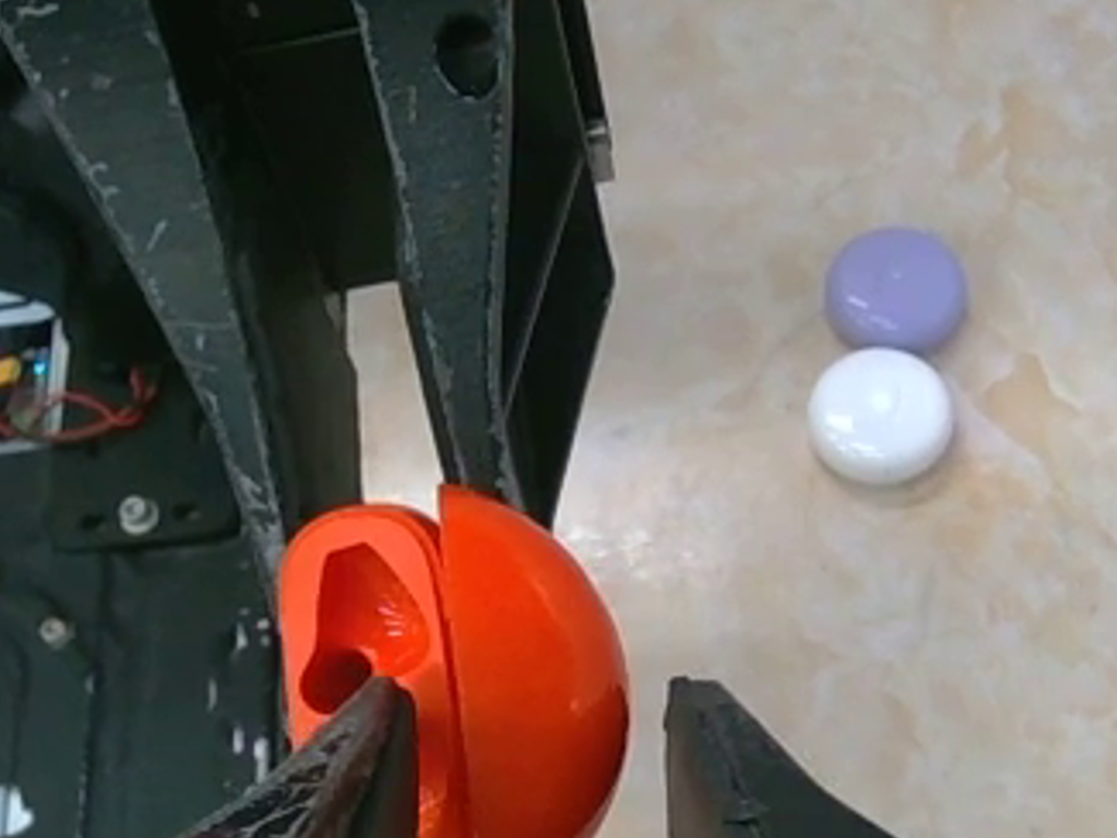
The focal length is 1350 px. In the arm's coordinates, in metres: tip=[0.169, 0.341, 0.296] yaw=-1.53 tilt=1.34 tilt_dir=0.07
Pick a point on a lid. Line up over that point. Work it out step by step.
Lid: at (544, 667)
Where the gripper would land: (550, 705)
Offset right in the image ≈ 0.000 m
Offset up in the image ≈ 0.001 m
Image right, in the arm's axes = (cos(yaw), sin(yaw)) = (cos(-1.53), sin(-1.53)) = (0.041, -0.999)
Image up, in the arm's axes = (-sin(yaw), cos(yaw)) = (0.999, 0.041)
Move = offset right * image right + offset up * image up = 0.000 * (0.041, -0.999) + 0.001 * (0.999, 0.041) = (0.001, 0.000) m
Target = tip + move = (0.169, 0.341) + (0.001, 0.000) = (0.170, 0.341) m
Distance to move = sqrt(0.001^2 + 0.000^2) = 0.001 m
Lined up before moving (within 0.02 m)? 0.001 < 0.02, so yes
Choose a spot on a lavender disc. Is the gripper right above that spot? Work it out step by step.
Lavender disc: at (895, 290)
Where the gripper would land: (550, 705)
Offset right in the image ≈ 0.091 m
Offset up in the image ≈ 0.235 m
Image right, in the arm's axes = (cos(yaw), sin(yaw)) = (cos(-1.53), sin(-1.53)) = (0.041, -0.999)
Image up, in the arm's axes = (-sin(yaw), cos(yaw)) = (0.999, 0.041)
Move = offset right * image right + offset up * image up = 0.091 * (0.041, -0.999) + 0.235 * (0.999, 0.041) = (0.238, -0.081) m
Target = tip + move = (0.169, 0.341) + (0.238, -0.081) = (0.407, 0.260) m
Distance to move = sqrt(0.238^2 + (-0.081)^2) = 0.251 m
Lined up (within 0.02 m)? 0.251 >= 0.02, so no
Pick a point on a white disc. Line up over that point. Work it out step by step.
White disc: at (881, 417)
Where the gripper would land: (550, 705)
Offset right in the image ≈ 0.081 m
Offset up in the image ≈ 0.185 m
Image right, in the arm's axes = (cos(yaw), sin(yaw)) = (cos(-1.53), sin(-1.53)) = (0.041, -0.999)
Image up, in the arm's axes = (-sin(yaw), cos(yaw)) = (0.999, 0.041)
Move = offset right * image right + offset up * image up = 0.081 * (0.041, -0.999) + 0.185 * (0.999, 0.041) = (0.188, -0.073) m
Target = tip + move = (0.169, 0.341) + (0.188, -0.073) = (0.357, 0.268) m
Distance to move = sqrt(0.188^2 + (-0.073)^2) = 0.202 m
Lined up before moving (within 0.02 m)? 0.202 >= 0.02, so no
